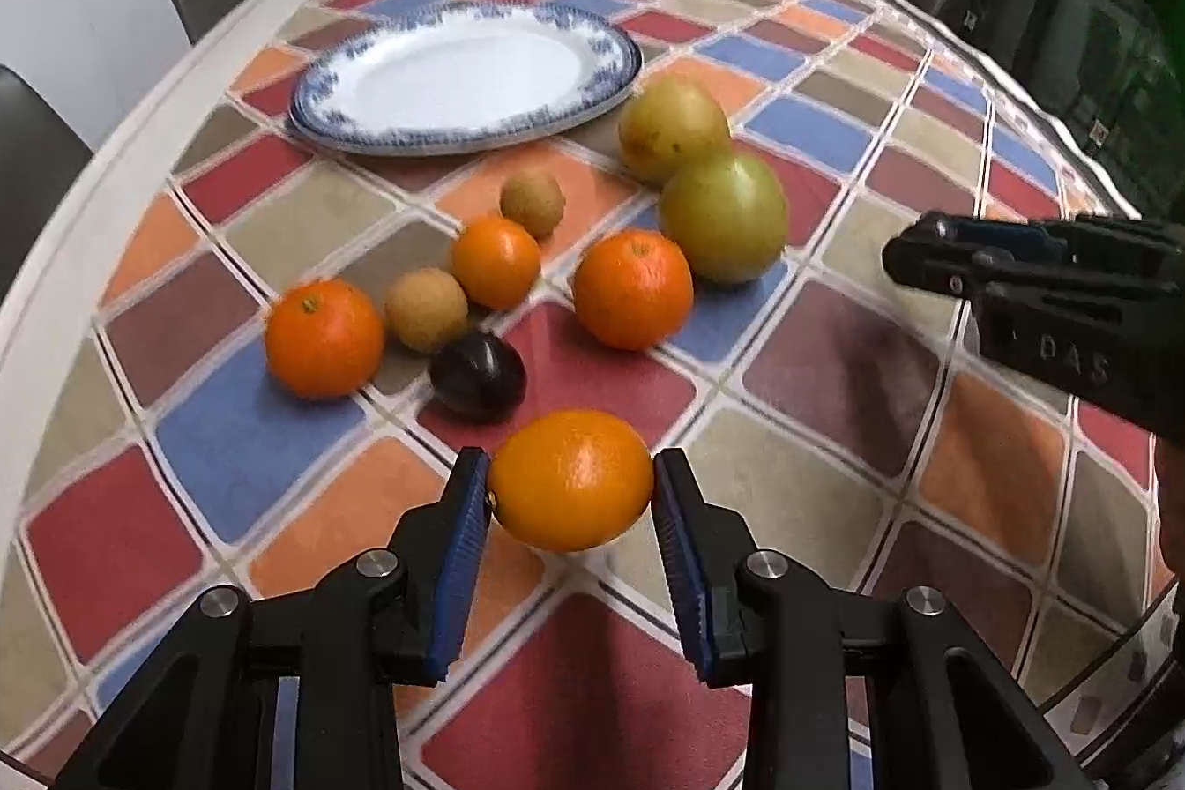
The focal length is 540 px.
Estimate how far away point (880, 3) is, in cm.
51.6
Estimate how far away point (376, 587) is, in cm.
6.7
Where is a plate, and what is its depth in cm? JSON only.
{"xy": [446, 78], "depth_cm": 30.8}
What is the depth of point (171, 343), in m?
0.185
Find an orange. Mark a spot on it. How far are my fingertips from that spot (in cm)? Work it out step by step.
Where the fingertips would meet: at (569, 468), depth ≈ 13.1 cm
Orange: at (569, 480), depth ≈ 10.2 cm
Ahead = object depth - fingertip depth = 10.2 - 13.1 = -2.9 cm
Right of the fingertips ≈ 0.0 cm
Down from the fingertips ≈ -0.5 cm
Total distance = √(ahead² + right² + down²) = √((-2.9)² + 0.0² + (-0.5)²) = 2.9 cm
